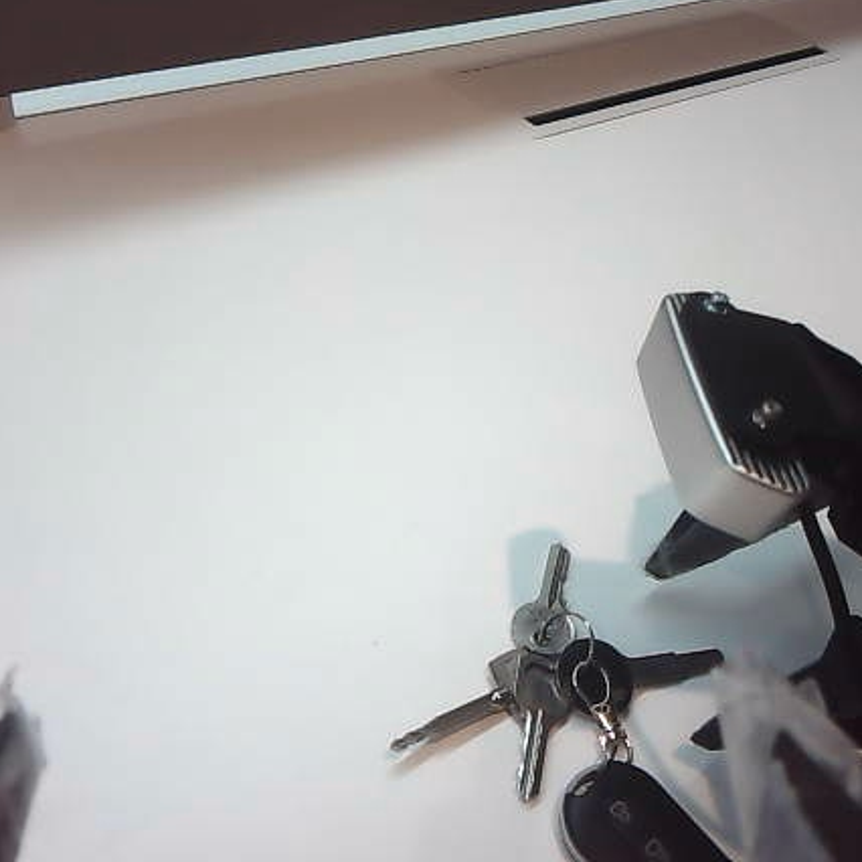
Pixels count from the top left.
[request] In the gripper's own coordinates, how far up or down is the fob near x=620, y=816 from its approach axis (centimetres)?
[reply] down: 17.0 cm
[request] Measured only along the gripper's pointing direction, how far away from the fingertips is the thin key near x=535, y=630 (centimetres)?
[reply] 18.4 cm
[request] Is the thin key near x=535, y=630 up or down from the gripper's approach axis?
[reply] down
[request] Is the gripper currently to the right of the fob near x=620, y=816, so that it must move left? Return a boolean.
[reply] false
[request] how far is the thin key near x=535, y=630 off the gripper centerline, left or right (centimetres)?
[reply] right: 3.2 cm
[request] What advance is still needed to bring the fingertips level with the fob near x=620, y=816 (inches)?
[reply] 4.5 in
